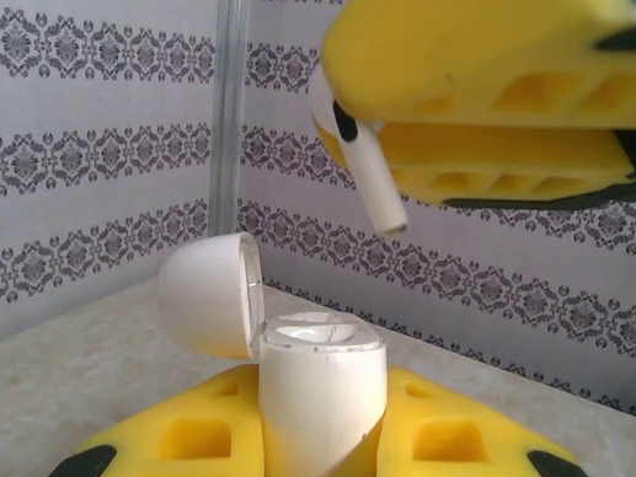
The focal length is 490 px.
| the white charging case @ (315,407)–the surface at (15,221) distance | 61.6 cm |
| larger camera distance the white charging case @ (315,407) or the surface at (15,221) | the surface at (15,221) |
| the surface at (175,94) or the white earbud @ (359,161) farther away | the surface at (175,94) |
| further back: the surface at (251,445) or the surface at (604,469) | the surface at (604,469) |
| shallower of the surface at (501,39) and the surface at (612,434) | the surface at (501,39) |
